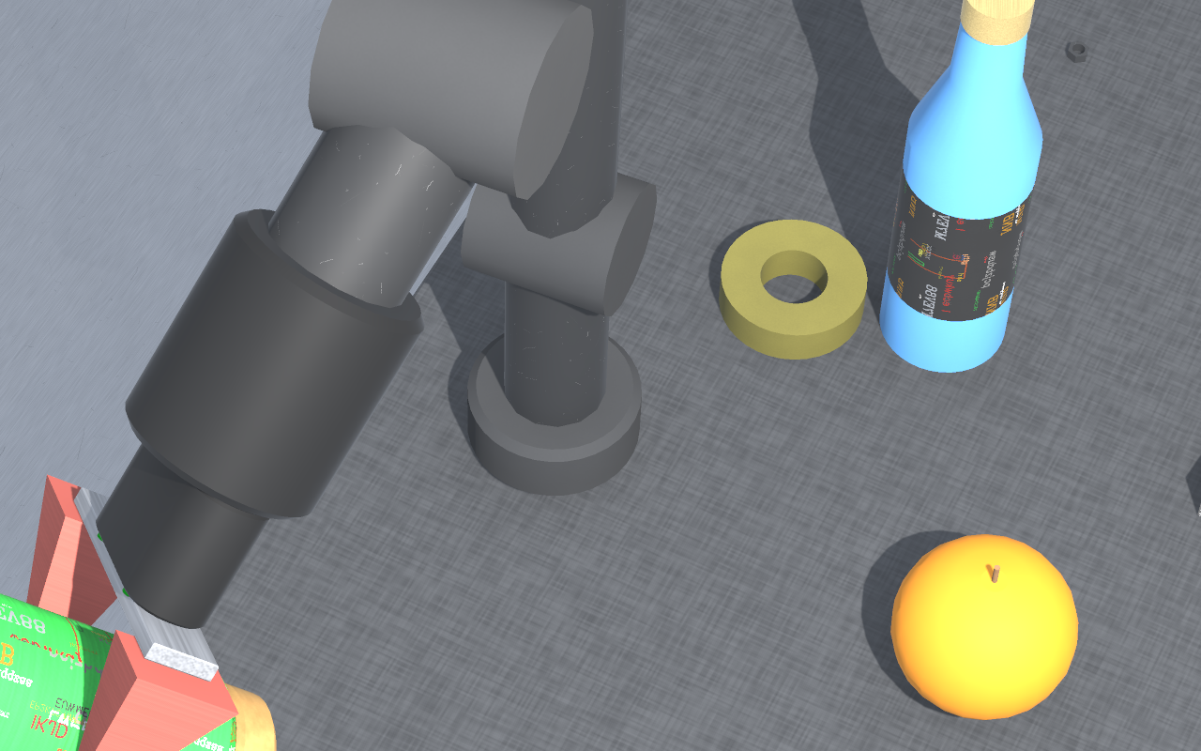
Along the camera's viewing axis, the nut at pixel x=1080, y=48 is one hundred seventy-eight centimetres out.
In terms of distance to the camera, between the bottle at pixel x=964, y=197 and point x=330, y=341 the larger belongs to the bottle at pixel x=964, y=197.
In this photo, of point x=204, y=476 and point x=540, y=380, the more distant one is point x=540, y=380.
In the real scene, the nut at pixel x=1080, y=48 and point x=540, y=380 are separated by thirty-eight centimetres, point to point.
